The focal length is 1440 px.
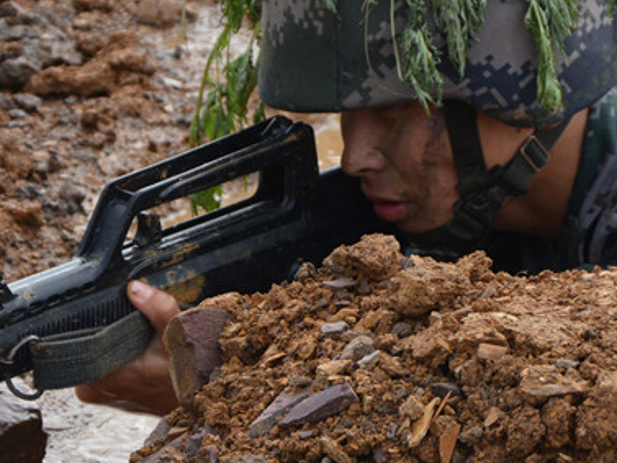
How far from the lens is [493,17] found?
3.21 m

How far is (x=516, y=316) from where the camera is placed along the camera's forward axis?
2.61m

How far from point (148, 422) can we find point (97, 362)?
117 centimetres

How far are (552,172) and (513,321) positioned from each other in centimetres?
114

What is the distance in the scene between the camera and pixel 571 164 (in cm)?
363

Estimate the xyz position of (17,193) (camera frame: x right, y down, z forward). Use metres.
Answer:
(-1.05, -0.14, 5.23)

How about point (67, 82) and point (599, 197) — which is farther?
point (67, 82)

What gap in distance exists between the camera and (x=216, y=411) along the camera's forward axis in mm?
2795

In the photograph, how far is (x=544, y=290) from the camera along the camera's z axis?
2769 mm

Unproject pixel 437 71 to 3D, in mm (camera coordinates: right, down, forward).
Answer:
(289, -358, 3191)

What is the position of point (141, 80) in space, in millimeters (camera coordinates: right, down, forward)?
(-706, -638, 6090)

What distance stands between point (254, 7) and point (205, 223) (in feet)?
1.90

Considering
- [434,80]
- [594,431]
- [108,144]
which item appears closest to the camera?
[594,431]

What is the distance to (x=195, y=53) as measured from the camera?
6.43 metres

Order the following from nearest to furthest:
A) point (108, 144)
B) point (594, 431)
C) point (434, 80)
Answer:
1. point (594, 431)
2. point (434, 80)
3. point (108, 144)

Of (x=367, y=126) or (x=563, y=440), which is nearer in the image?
(x=563, y=440)

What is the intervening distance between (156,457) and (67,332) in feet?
1.26

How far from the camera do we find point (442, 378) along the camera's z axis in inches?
101

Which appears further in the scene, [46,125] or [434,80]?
[46,125]

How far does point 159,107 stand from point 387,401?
360 centimetres

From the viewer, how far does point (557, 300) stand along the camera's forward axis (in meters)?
2.70

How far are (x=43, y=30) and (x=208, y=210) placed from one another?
2.76 m

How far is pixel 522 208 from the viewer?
3.77 m
